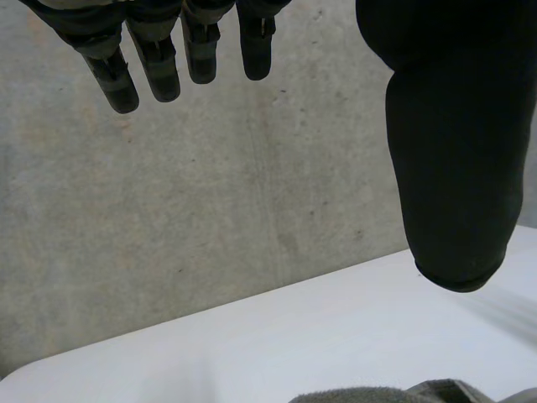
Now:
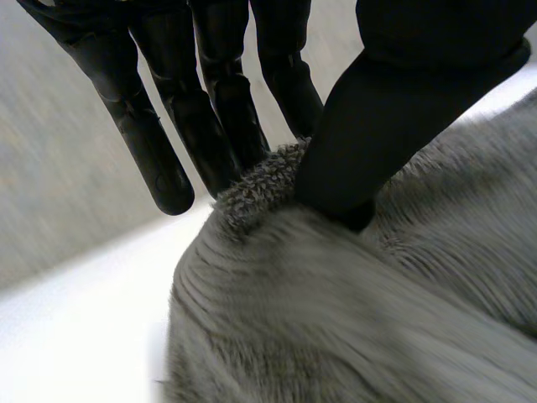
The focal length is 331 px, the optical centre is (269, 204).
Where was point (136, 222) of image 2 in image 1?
[201, 305]
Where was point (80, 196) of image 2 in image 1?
[169, 281]
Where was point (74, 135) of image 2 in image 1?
[175, 240]
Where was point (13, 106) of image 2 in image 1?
[144, 218]
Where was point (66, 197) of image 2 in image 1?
[160, 281]
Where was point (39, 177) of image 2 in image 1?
[147, 265]
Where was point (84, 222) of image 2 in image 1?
[167, 299]
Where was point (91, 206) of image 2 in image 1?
[174, 289]
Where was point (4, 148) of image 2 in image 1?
[132, 244]
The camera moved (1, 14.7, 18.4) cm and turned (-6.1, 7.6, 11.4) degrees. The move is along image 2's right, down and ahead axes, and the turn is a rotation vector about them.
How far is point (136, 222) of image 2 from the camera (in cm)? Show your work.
Match in image 1: (201, 305)
Lens distortion: small
Without the rotation = (201, 305) rotated by (6.1, -7.6, -11.4) degrees = (175, 286)
Shift in y = 286 - 222 = 64 px
Pixels from centre = 286 - 204 = 82 px
Depth = (focal length × move down - pixels from centre × move ahead) / shift = (331 × 14.7 - 82 × 18.4) / 64 = (4865.7 - 1508.8) / 64 = 3356.9 / 64 = 52.5 cm
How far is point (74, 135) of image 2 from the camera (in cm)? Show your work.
Match in image 1: (175, 240)
Lens distortion: small
Without the rotation = (175, 240) rotated by (6.1, -7.6, -11.4) degrees = (133, 229)
Shift in y = 229 - 135 = 94 px
Pixels from centre = 229 - 204 = 25 px
Depth = (focal length × move down - pixels from centre × move ahead) / shift = (331 × 14.7 - 25 × 18.4) / 94 = (4865.7 - 460) / 94 = 4405.7 / 94 = 46.9 cm
